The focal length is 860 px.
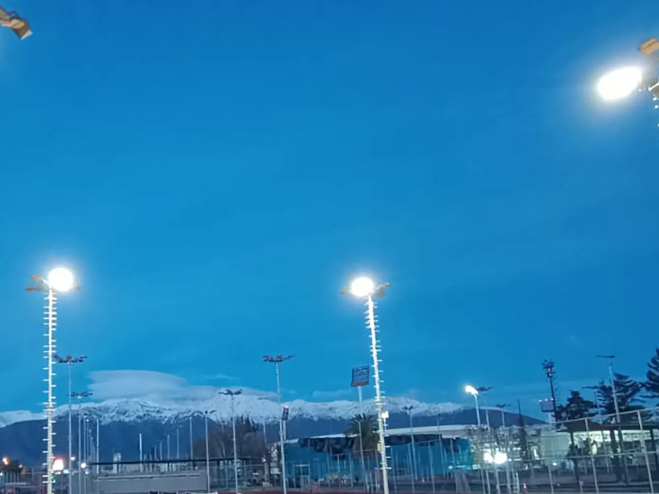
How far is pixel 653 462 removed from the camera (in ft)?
177

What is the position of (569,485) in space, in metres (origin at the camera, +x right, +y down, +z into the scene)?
(12.88, 13.01, 49.27)

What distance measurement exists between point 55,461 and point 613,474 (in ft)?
113

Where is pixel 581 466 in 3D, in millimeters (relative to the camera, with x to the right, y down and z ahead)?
(13450, 11892, 49176)

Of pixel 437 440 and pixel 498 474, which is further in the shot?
pixel 437 440

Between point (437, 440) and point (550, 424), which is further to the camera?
point (437, 440)

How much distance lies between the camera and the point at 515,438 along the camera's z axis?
50299 millimetres

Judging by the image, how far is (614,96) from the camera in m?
15.3

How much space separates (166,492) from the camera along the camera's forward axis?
6936cm

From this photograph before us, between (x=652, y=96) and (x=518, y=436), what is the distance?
36904 millimetres

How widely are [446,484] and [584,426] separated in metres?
17.9

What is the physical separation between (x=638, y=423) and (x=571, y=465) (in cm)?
1354

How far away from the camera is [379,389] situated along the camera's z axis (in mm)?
36685

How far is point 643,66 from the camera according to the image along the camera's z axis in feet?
49.7

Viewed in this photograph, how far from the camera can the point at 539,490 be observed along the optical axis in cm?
5068

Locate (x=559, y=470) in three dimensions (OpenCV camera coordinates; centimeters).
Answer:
(1324, 1306, 5276)

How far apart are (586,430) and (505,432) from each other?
22.9 ft

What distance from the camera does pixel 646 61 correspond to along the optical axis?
15.2 metres

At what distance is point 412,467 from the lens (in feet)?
205

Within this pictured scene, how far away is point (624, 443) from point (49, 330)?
3484 centimetres

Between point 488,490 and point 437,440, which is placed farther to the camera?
point 437,440
